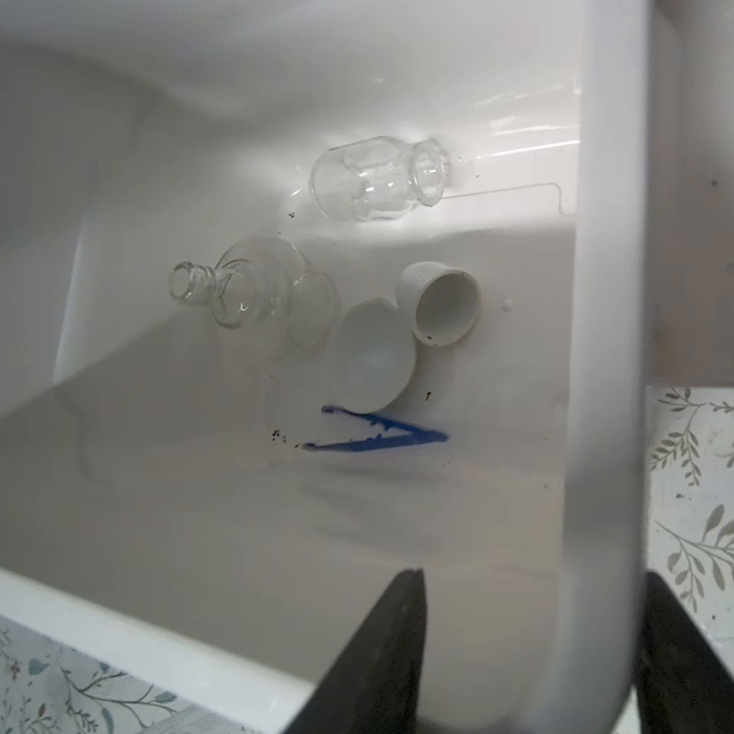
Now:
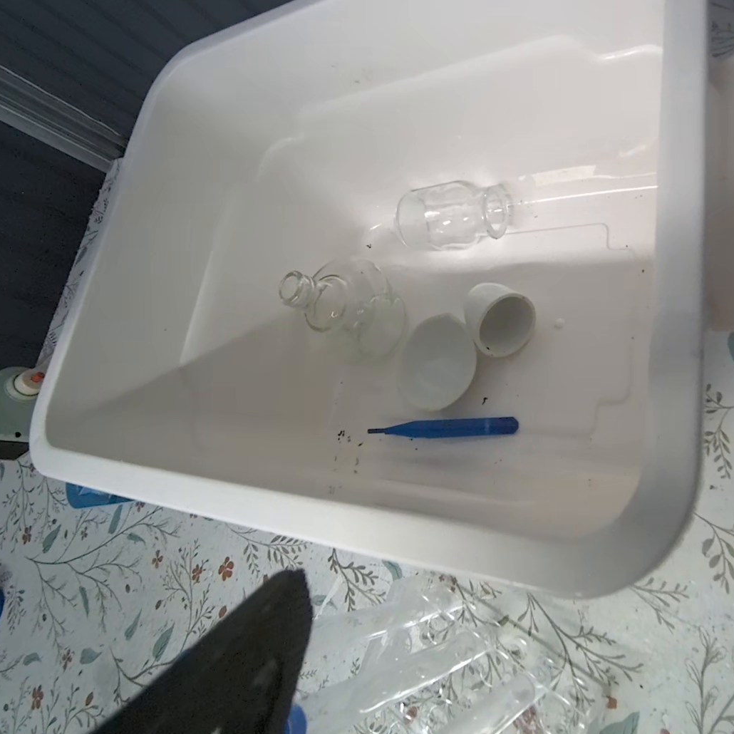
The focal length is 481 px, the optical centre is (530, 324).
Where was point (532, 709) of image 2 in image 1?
hidden
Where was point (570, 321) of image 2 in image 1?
[519, 304]
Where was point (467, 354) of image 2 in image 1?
[405, 345]
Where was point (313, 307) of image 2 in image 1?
[219, 299]
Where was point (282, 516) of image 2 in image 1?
[112, 643]
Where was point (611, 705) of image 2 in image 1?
hidden
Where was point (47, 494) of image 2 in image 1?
out of view
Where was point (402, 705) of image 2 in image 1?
hidden
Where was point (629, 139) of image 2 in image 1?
[579, 83]
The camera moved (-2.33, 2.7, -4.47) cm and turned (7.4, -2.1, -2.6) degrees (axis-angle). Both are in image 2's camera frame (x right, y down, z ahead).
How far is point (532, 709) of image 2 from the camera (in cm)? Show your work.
In image 1: hidden, so can't triangulate
Depth by eye ≈ 27.0 cm
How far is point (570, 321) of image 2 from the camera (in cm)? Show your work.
In image 1: (519, 304)
Lens distortion: small
Corrected for the turn = (519, 304) rotated by (-7.4, 2.1, 2.6) degrees = (536, 366)
Parallax in y = 366 − 321 = 45 px
Pixels from centre = 366 − 324 = 42 px
Depth = (focal length × move down − pixels from centre × move ahead) / parallax = (481 × 2.7 − 42 × (-4.47)) / 45 = (1298.7 − (-187.74)) / 45 = 1486.44 / 45 = 33.0 cm
